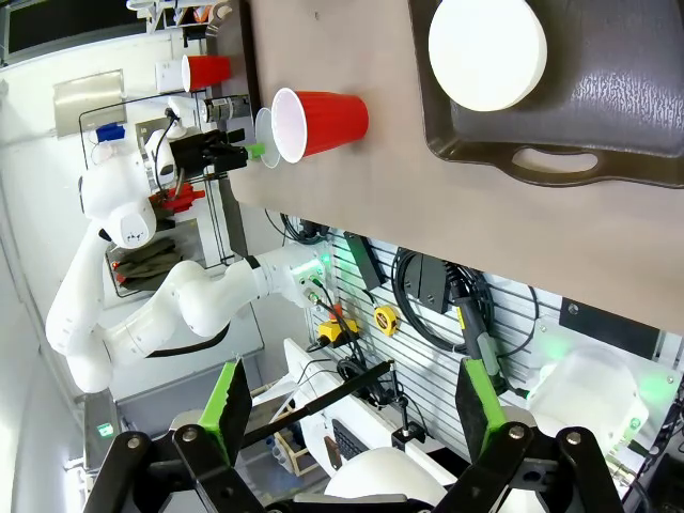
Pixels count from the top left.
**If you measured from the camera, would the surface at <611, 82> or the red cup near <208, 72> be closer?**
surface at <611, 82>

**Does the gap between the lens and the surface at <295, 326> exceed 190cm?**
Yes

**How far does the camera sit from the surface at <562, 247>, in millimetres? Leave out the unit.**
323

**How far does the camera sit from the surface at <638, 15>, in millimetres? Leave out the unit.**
186

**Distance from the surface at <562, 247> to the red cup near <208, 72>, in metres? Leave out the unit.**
0.857

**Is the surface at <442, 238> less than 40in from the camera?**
Yes

